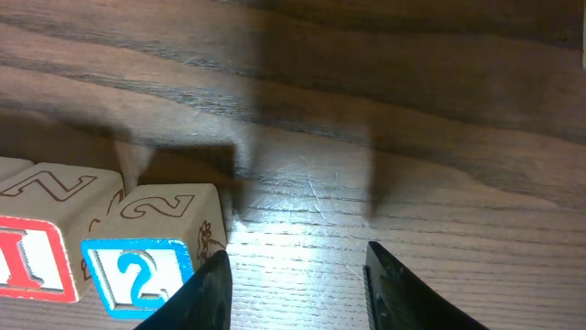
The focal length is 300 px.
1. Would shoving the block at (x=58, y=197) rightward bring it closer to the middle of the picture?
yes
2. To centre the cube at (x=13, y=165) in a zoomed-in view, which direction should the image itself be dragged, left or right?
right
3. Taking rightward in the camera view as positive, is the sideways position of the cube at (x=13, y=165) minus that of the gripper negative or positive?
negative
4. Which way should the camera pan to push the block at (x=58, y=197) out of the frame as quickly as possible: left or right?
right
